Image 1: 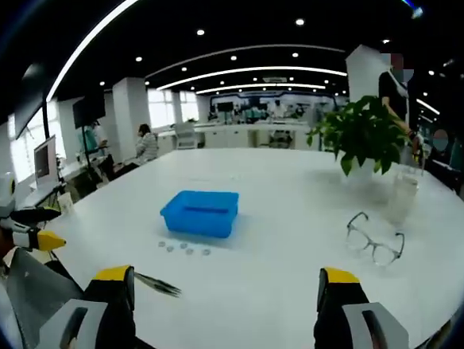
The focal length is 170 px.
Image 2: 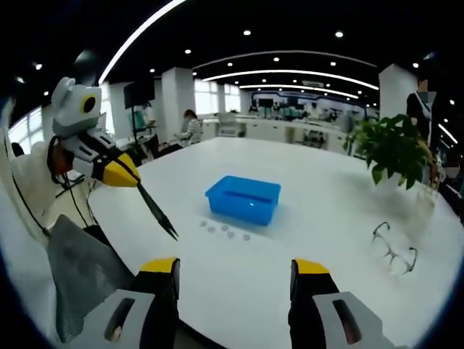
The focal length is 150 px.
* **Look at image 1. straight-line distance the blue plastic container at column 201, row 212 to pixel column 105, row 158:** 88.0 inches
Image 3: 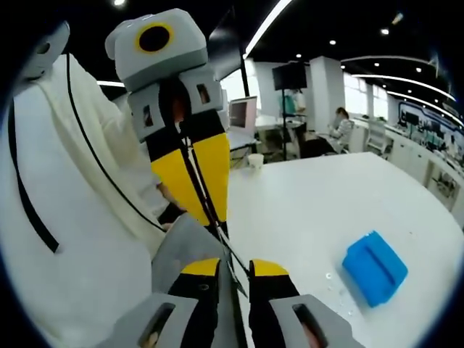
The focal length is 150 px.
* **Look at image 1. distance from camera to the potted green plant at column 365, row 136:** 14.6 inches
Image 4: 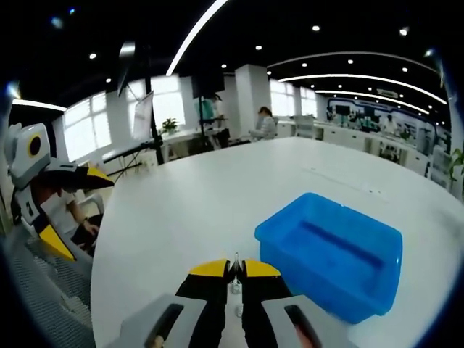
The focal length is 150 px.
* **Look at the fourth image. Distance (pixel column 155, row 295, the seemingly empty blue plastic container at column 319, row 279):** 6.9 inches
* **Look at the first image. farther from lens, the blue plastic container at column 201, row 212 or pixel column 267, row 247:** The blue plastic container at column 201, row 212
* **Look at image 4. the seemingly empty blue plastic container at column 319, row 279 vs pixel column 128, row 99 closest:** The seemingly empty blue plastic container at column 319, row 279
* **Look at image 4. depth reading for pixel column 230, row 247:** 7.9 inches
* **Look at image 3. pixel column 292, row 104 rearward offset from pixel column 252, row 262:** 57.0 inches
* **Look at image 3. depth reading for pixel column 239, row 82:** 142.5 inches
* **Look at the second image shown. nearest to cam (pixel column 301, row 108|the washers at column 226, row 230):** The washers at column 226, row 230
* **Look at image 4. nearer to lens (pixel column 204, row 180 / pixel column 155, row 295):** Pixel column 155, row 295
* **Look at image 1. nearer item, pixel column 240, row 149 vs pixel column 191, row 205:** Pixel column 191, row 205
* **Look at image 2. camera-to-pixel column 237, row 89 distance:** 212.3 inches
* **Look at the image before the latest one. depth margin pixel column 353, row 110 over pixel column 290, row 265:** 127.5 inches
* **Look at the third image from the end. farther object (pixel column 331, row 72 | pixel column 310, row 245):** Pixel column 331, row 72
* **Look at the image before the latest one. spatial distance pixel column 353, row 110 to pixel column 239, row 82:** 154.8 inches
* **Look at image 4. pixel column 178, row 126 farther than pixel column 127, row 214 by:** 145.7 inches
